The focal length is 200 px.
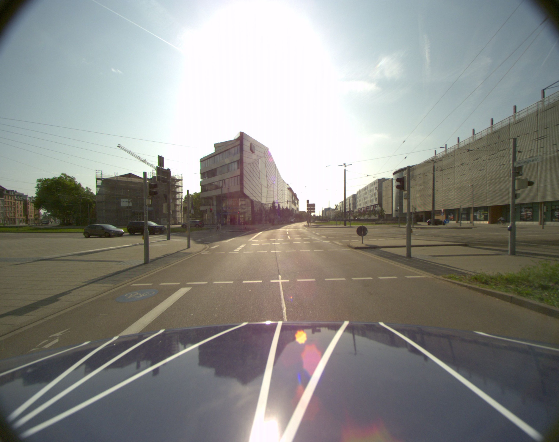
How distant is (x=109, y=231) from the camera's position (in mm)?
21267

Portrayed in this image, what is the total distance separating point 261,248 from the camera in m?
12.0

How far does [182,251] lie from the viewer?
1113 cm

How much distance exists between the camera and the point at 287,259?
8539mm

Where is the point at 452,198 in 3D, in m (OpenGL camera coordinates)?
(52.54, 7.50, -60.10)

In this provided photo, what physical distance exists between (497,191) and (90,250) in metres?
70.1

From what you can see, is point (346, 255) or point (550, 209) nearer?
point (346, 255)

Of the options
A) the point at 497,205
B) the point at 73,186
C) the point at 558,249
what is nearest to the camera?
the point at 558,249

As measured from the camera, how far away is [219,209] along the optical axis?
5713 centimetres

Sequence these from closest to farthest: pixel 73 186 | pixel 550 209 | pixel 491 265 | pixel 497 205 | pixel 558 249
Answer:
pixel 491 265, pixel 558 249, pixel 550 209, pixel 497 205, pixel 73 186

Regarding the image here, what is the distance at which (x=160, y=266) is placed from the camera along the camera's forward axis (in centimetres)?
765

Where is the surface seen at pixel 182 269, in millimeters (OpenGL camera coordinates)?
(-3620, -1699, -7215)

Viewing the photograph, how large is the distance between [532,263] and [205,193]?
60806 mm

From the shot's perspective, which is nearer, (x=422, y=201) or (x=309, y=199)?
(x=309, y=199)

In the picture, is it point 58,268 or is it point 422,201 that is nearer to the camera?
point 58,268

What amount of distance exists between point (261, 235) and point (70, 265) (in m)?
14.5

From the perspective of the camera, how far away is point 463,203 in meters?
56.0

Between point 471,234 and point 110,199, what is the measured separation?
241 feet

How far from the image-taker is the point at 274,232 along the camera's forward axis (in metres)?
23.9

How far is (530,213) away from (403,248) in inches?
2057

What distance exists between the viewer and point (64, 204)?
61.8 m

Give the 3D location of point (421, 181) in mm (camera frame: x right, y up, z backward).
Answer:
(56387, 16437, -78273)

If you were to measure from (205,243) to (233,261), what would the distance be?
25.3 ft
